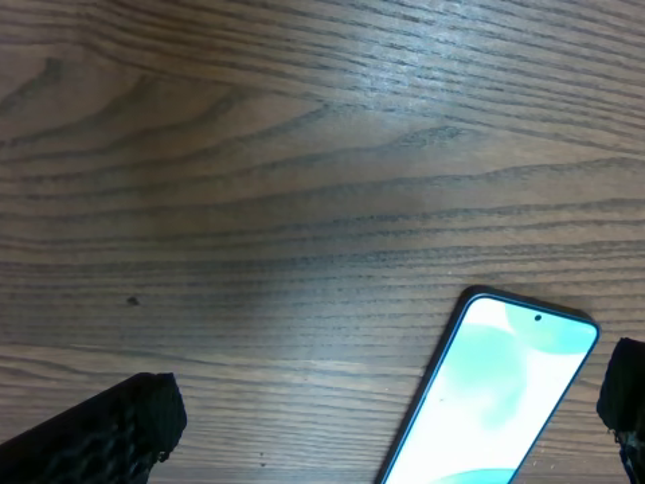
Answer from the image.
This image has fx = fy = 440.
> Ignoring left-right and up-down, how far ahead of the fingers along the gripper's pointing direction is the phone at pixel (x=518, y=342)? Reply in plain English.
Along the tool axis, the phone sits beyond the tool tip by 0.099 m.
> The phone, left of the hand or right of it? Reply in plain English.
Measured against the claw, the phone lies right.
